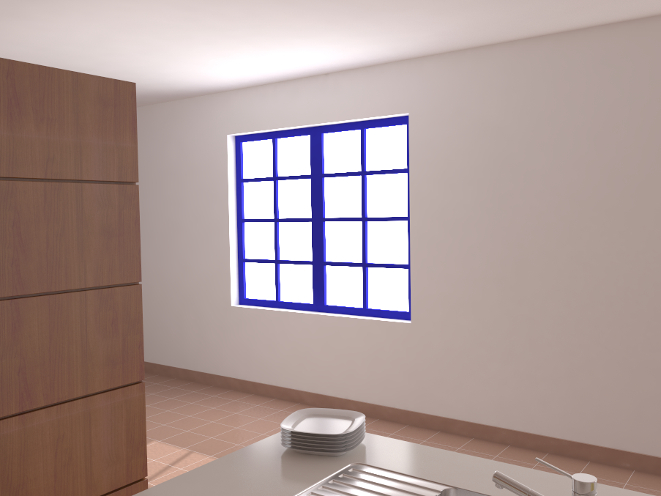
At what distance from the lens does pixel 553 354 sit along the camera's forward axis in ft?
12.8

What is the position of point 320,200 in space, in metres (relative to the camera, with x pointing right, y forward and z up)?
(-0.08, 4.99, 0.37)

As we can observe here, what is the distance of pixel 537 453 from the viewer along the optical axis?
3932 millimetres

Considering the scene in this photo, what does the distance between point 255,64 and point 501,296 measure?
2.26m

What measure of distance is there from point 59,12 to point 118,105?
1.11m

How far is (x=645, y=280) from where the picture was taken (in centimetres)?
359

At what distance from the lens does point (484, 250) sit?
13.5ft

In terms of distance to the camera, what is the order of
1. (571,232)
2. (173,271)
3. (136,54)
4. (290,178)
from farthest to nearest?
(173,271)
(290,178)
(136,54)
(571,232)

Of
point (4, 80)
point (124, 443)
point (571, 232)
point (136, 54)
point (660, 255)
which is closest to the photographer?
point (4, 80)

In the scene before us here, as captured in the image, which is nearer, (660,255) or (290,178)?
(660,255)

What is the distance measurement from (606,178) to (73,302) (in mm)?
2884

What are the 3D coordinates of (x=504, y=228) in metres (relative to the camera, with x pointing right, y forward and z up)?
(1.08, 4.04, 0.12)

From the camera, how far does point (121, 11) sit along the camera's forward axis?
3.24 metres

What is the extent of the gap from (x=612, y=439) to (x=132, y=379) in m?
2.72

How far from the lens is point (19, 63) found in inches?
86.4

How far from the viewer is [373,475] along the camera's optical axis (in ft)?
5.48

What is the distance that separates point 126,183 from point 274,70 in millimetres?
2328

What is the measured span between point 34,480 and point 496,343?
2.79 meters

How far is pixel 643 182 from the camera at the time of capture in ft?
11.7

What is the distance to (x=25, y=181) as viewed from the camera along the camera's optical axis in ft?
7.29

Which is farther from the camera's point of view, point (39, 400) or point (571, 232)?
point (571, 232)

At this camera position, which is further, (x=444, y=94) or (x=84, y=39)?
(x=444, y=94)

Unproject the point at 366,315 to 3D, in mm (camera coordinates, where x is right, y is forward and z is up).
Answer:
(264, 4791, -497)
